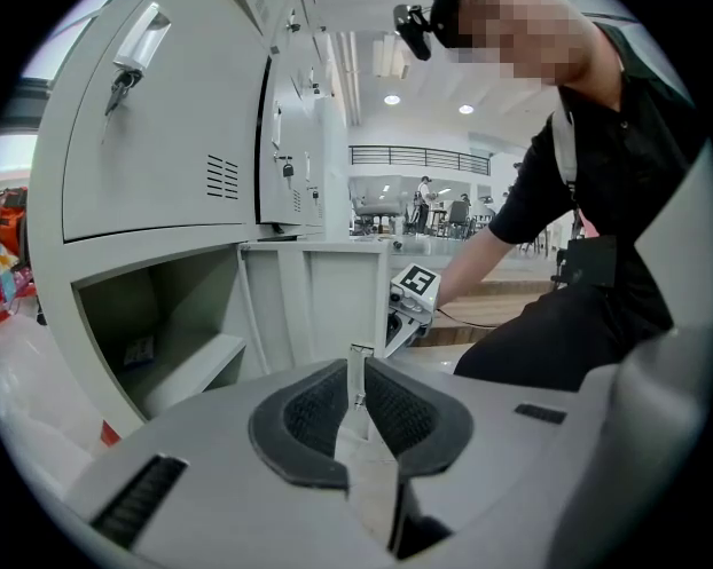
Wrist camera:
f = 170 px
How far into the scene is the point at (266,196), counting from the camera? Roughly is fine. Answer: ~297 mm.
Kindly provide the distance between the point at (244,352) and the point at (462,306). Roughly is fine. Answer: ~983 mm.
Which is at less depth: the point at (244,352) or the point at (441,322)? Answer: The point at (244,352).
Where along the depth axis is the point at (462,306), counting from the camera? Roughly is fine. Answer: ~857 mm.
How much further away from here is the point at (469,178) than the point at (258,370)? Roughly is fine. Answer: ~5383 mm.
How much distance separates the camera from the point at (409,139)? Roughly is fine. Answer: ~5334 mm.
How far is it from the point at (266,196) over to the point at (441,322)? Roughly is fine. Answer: ~808 mm.
